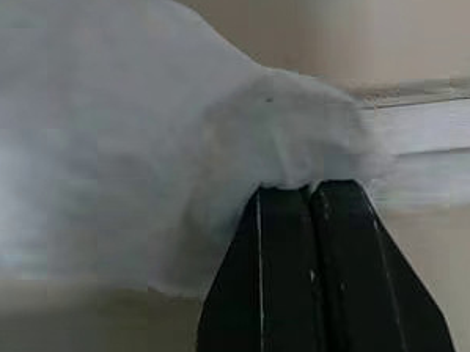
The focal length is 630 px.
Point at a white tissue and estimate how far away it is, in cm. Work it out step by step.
Location: (96, 139)
Edges: (11, 267), (171, 2)
Apparent size = sqrt((171 - 11)^2 + (267 - 2)^2) = 310 px
True size ≈ 4.5 cm
Depth = focal length * true size / apparent size = 630 * 4.5 / 310 = 9.1 cm
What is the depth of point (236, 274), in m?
0.073
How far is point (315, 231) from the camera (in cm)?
8.1
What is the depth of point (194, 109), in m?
0.087
